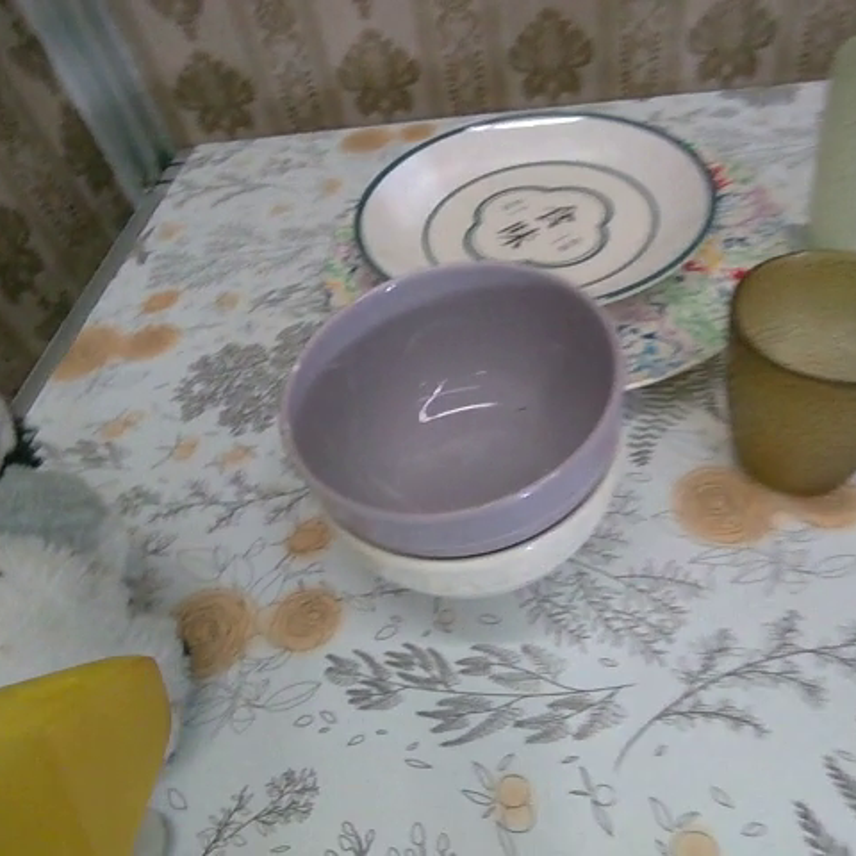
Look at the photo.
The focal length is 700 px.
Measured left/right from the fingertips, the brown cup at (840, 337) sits 131 mm to the right.
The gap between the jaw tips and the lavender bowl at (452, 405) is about 191 mm.
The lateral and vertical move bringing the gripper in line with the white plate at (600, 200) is 58 mm to the right and 15 mm up.
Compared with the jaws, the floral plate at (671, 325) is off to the right.
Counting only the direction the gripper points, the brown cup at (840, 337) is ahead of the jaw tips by 187 mm.
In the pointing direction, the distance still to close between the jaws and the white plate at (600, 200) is 357 mm.
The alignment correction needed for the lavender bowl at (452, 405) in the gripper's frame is 20 mm to the left and 42 mm down.
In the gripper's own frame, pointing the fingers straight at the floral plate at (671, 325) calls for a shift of 83 mm to the right and 31 mm down.
